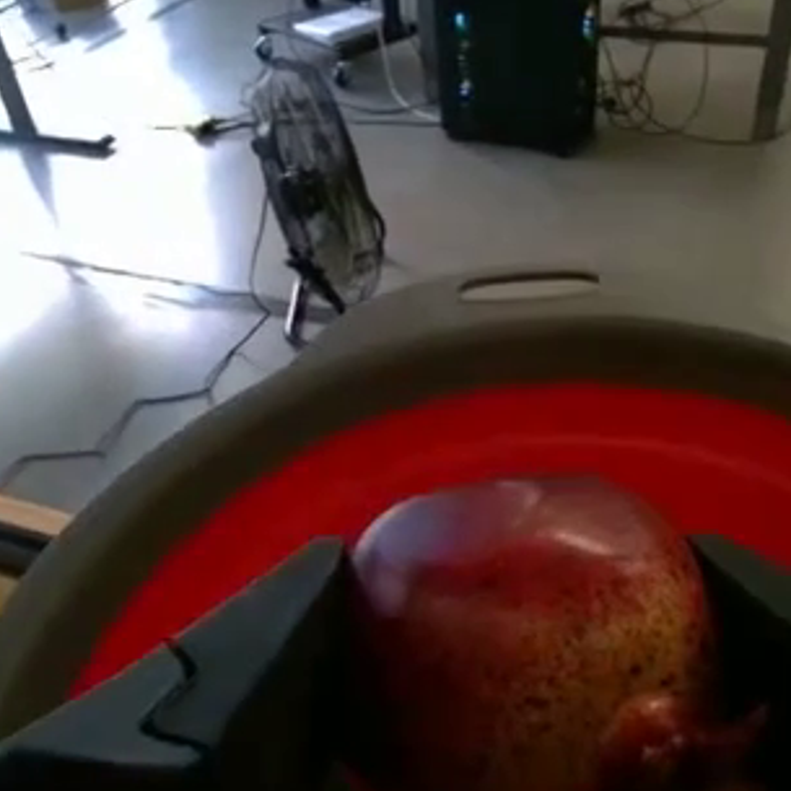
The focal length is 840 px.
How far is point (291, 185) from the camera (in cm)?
172.9
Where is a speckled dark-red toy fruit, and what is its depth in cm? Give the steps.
Location: (532, 636)
Edge pixels: (346, 680), (711, 680)
Span in the image = 711 - 346 = 365 px
Actual span ≈ 3.9 cm
Distance from the camera = focal length * actual span / span in the image = 840 * 3.9 / 365 = 9.0 cm
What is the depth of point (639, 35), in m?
2.667
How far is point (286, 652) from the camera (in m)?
0.075
